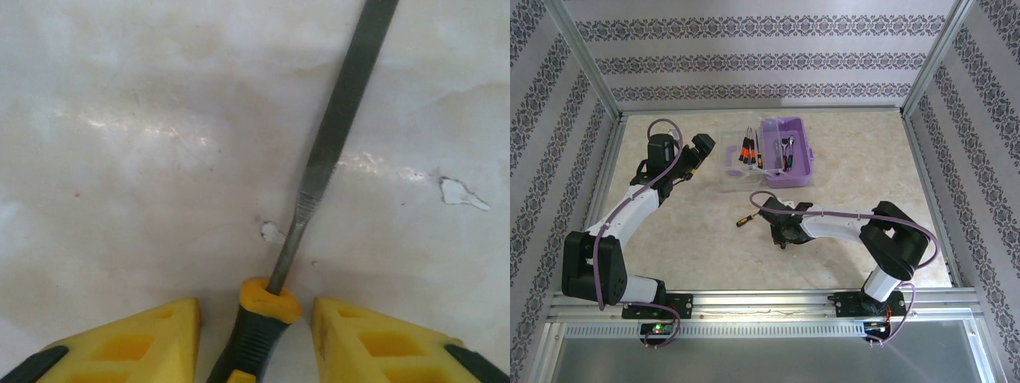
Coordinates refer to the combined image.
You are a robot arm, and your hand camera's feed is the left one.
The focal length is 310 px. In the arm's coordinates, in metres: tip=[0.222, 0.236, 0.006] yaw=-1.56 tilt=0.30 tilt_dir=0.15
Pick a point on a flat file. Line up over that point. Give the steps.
Flat file: pixel (339, 111)
Spot straight below the gripper: (257, 313)
Gap right in the image ~ 0.022 m
Gap up in the image ~ 0.058 m
Image right, in the arm's axes = (cos(yaw), sin(yaw)) = (cos(-1.56), sin(-1.56)) = (0.011, -1.000)
Image up, in the arm's axes = (-sin(yaw), cos(yaw)) = (1.000, 0.011)
Move = gap right * image right + gap up * image up = 0.022 * (0.011, -1.000) + 0.058 * (1.000, 0.011) = (0.058, -0.021) m
Target = tip + move = (0.222, 0.236) + (0.058, -0.021) = (0.280, 0.215) m
Distance to move = sqrt(0.058**2 + (-0.021)**2) = 0.062 m
Already lined up (within 0.02 m)? 0.062 >= 0.02, so no
